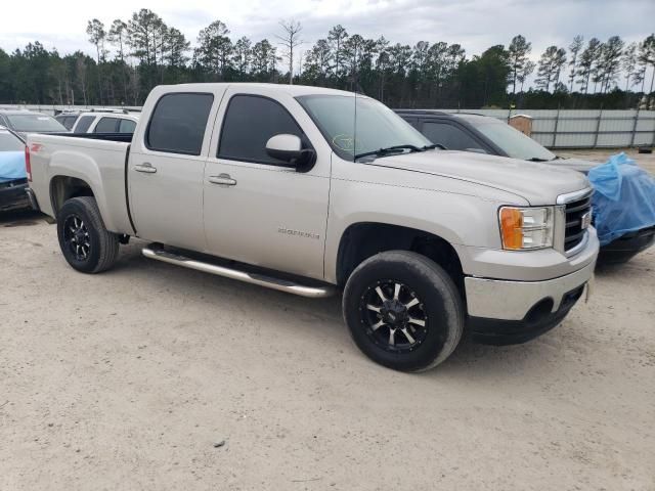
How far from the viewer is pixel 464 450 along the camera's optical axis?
292cm

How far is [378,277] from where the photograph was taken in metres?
3.66

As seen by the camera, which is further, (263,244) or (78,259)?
(78,259)

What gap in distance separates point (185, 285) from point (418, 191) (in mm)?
3051

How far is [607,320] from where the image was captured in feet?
15.8

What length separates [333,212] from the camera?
3.83 m

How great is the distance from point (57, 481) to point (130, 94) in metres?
69.0

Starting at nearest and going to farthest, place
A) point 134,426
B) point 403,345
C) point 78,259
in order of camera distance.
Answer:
1. point 134,426
2. point 403,345
3. point 78,259

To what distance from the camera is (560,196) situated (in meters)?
3.43

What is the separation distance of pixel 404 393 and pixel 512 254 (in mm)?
1146

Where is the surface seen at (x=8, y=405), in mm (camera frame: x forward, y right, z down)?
(3258, -1974, 992)

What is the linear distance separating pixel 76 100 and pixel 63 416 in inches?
3380

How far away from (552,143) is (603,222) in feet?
85.1

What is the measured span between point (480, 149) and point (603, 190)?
144 centimetres

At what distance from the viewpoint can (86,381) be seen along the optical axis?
3.56m

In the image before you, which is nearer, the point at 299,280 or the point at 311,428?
the point at 311,428

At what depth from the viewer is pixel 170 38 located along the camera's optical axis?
7888 cm

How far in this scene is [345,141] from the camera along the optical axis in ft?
13.3

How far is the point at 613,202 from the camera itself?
5.83 meters

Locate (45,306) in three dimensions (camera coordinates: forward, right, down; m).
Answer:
(4.89, -2.62, 0.57)

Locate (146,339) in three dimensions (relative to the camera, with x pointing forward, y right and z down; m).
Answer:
(4.24, -1.46, 0.75)

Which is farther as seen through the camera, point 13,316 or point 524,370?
point 13,316

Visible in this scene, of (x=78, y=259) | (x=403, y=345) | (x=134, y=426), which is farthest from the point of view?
(x=78, y=259)
